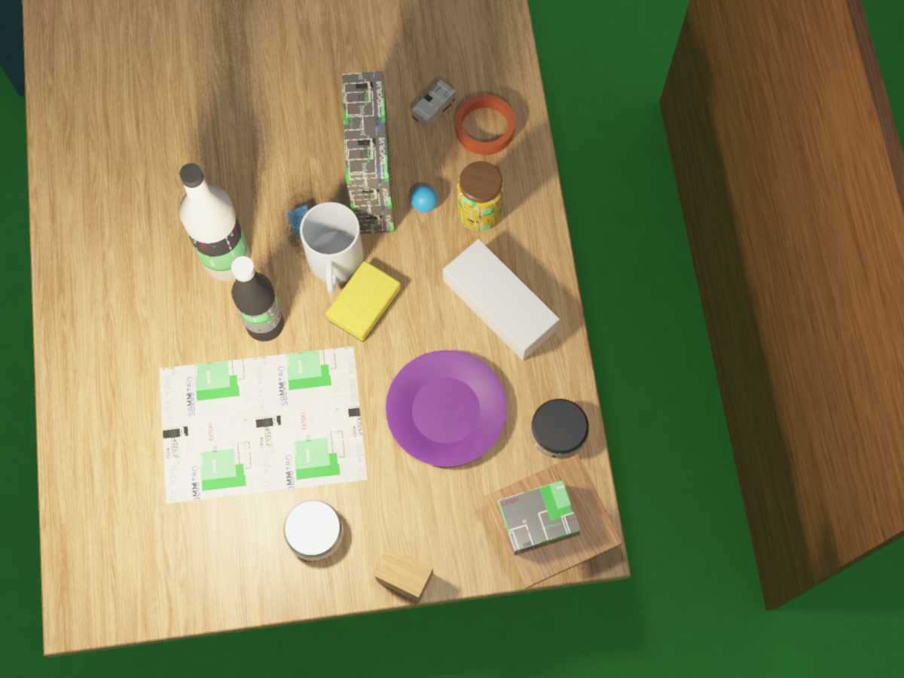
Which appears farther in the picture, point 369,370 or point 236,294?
point 369,370

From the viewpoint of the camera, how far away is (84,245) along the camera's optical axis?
6.805 ft

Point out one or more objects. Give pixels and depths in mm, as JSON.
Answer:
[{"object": "can", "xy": [313, 529], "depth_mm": 1892}]

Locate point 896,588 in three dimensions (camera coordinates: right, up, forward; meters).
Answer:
(0.864, -0.485, 2.560)

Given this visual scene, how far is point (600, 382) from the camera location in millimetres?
2697

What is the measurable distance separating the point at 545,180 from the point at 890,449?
0.684 m

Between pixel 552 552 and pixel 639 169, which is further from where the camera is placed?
pixel 639 169

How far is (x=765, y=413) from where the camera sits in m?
2.377

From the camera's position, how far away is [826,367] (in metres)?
2.003

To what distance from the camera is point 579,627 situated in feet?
8.319

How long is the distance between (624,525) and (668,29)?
3.735ft

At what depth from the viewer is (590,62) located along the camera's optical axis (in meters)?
2.941

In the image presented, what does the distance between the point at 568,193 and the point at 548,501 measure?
1179 millimetres

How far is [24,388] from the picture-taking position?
2.692 m

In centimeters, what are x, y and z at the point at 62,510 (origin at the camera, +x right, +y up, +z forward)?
(-57.2, -25.2, 193.6)

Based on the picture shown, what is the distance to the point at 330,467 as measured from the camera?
1.957m

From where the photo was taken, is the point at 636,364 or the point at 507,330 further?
the point at 636,364

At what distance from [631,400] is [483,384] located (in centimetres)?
76.8
